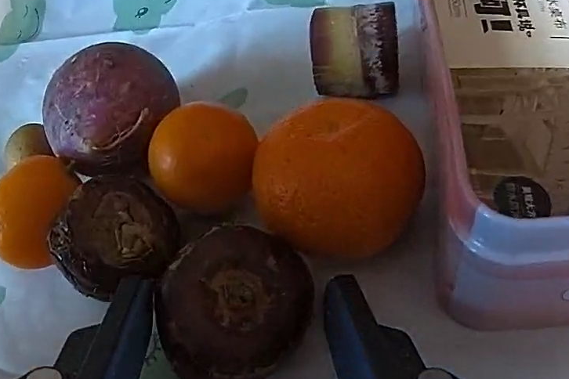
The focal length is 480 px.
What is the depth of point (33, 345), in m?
0.140
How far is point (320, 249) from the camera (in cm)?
12.3
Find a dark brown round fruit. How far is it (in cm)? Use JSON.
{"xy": [235, 301], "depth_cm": 10.9}
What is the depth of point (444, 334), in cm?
11.1
